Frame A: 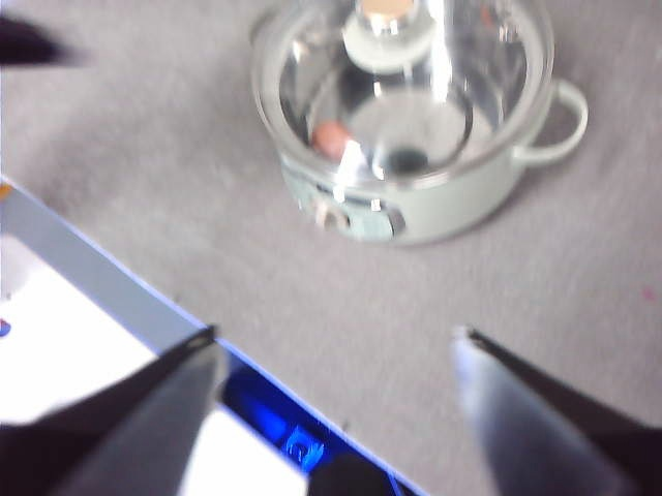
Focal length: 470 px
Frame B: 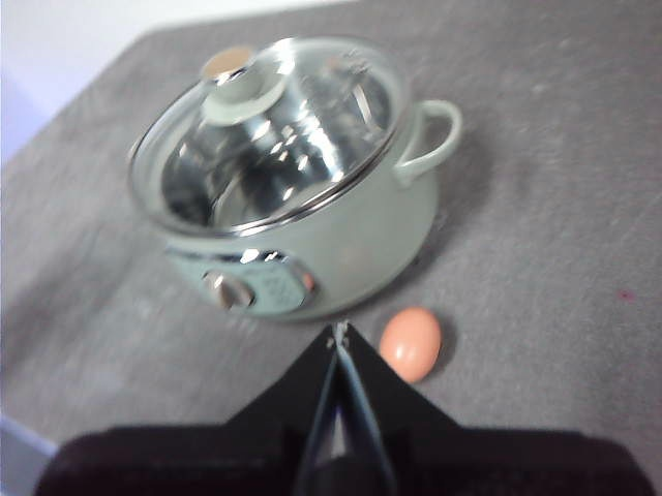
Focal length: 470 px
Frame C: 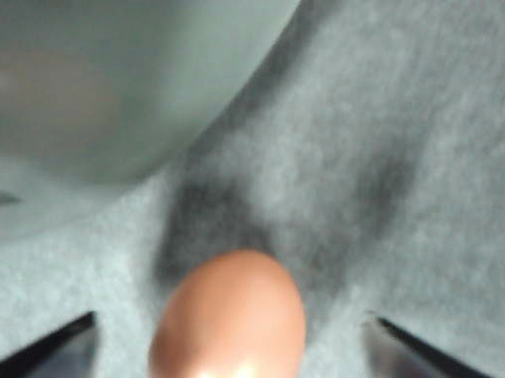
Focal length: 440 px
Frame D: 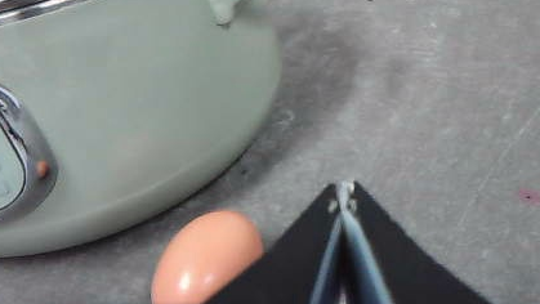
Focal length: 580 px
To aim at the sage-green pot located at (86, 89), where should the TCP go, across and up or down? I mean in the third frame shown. 1.7 centimeters left and 7.0 centimeters up, roughly.
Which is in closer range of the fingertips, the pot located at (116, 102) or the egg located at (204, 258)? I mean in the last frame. The nearer one: the egg.
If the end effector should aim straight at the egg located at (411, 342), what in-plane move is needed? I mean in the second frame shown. 5.2 centimeters right and 11.2 centimeters down to line up with the egg located at (411, 342).
